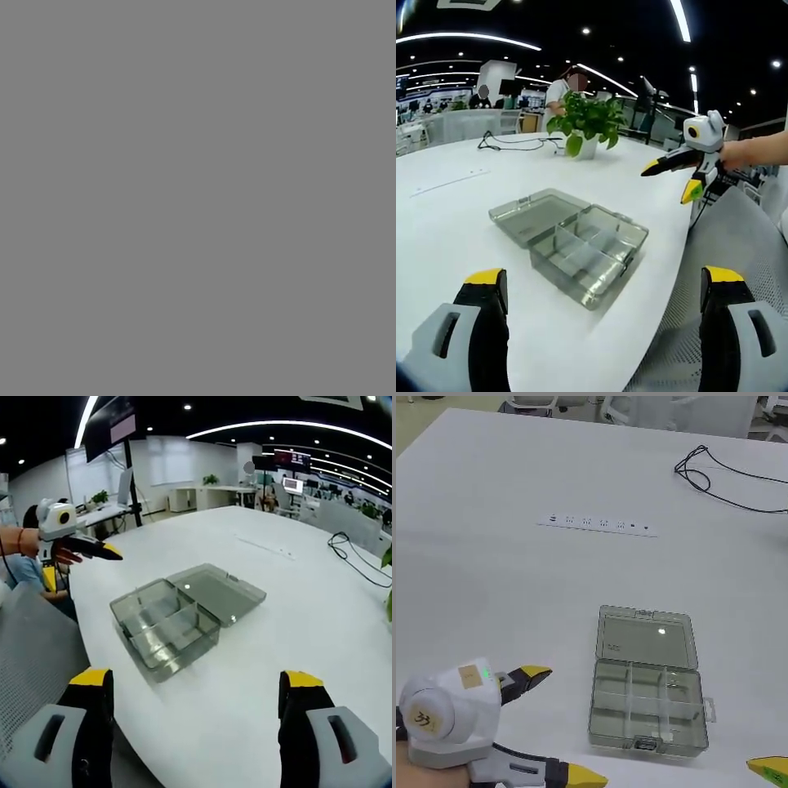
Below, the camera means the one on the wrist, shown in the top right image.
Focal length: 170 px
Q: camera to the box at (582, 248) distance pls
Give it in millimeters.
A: Approximately 271 mm
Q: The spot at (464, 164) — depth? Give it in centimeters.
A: Approximately 49.2 cm
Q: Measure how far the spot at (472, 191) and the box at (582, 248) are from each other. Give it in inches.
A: Approximately 12.4 in
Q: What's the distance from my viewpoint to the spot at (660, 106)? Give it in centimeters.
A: Approximately 458.6 cm
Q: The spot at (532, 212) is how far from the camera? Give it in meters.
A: Approximately 0.300 m
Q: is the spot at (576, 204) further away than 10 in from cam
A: Yes
